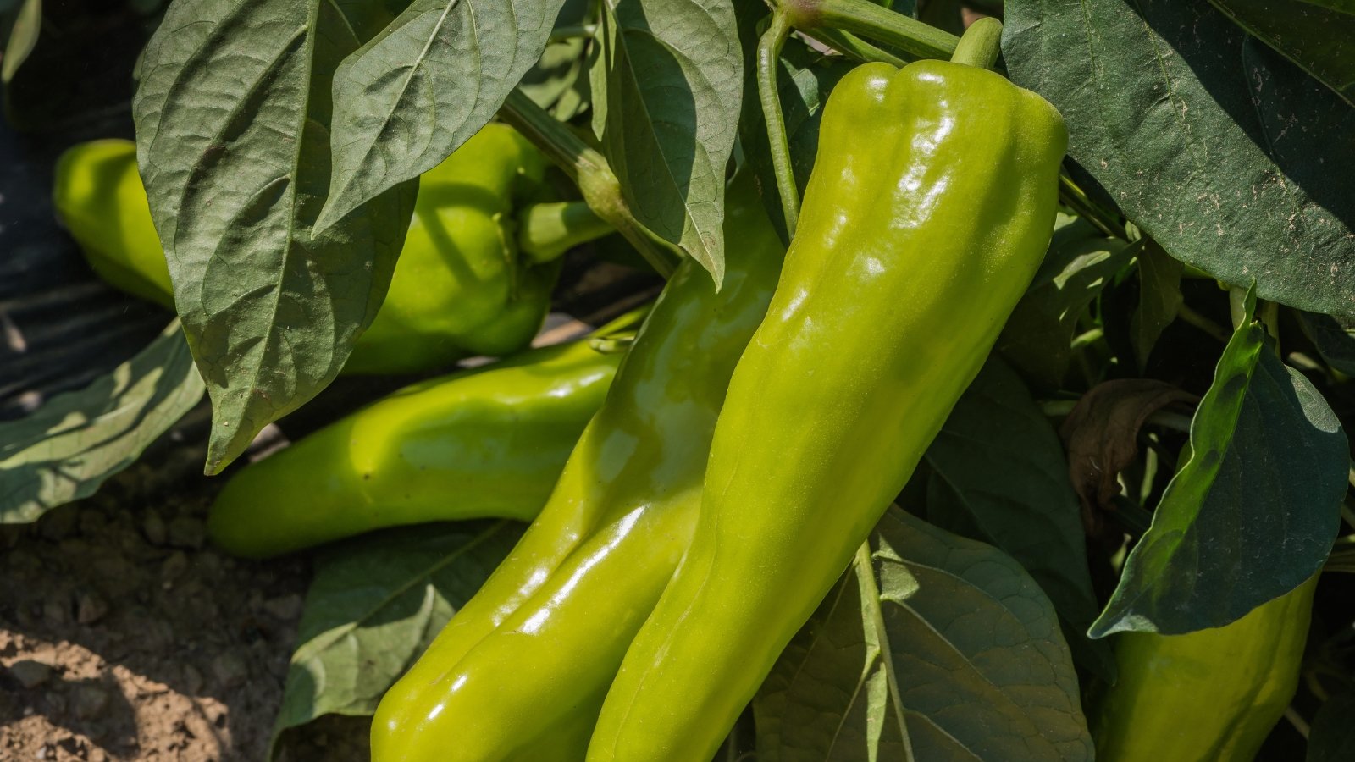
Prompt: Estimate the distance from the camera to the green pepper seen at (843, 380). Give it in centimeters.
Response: 33.5 centimetres.

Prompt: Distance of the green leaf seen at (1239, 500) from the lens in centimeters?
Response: 34.4 centimetres.

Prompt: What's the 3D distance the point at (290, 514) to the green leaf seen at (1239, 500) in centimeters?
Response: 24.8 centimetres.

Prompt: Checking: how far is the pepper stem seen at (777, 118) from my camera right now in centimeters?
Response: 35.8 centimetres.

